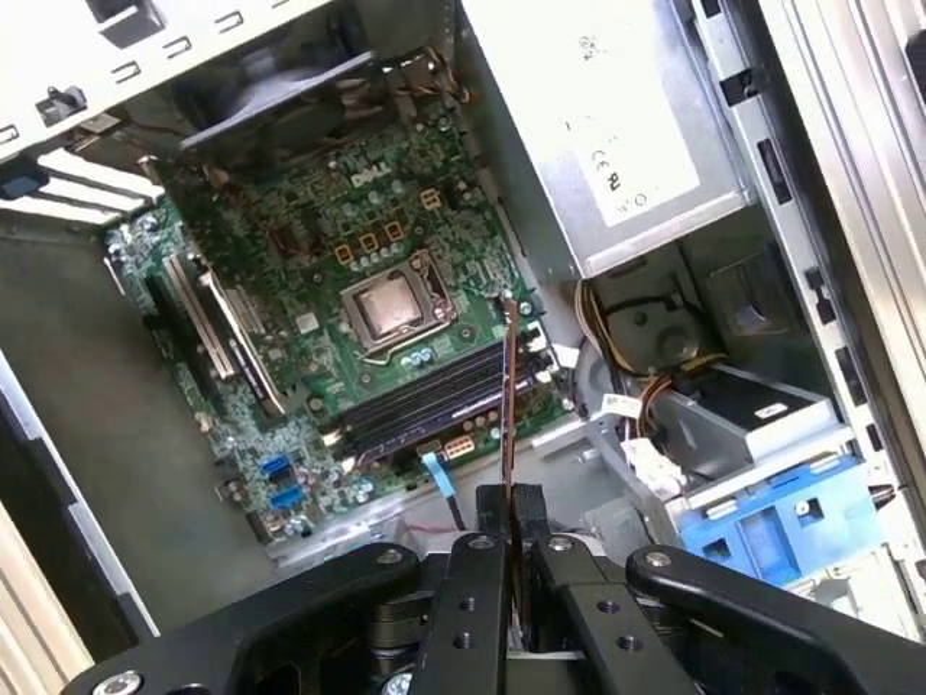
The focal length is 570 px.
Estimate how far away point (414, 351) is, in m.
0.388
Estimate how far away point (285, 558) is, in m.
0.412
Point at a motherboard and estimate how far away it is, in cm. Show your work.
Location: (320, 303)
Endpoints: (175, 377), (502, 228)
Apparent size = sqrt((502 - 175)^2 + (377 - 228)^2) = 359 px
Real size: about 24.4 cm
Distance from the camera = focal length * real size / apparent size = 570 * 24.4 / 359 = 38.7 cm
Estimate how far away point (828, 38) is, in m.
0.211
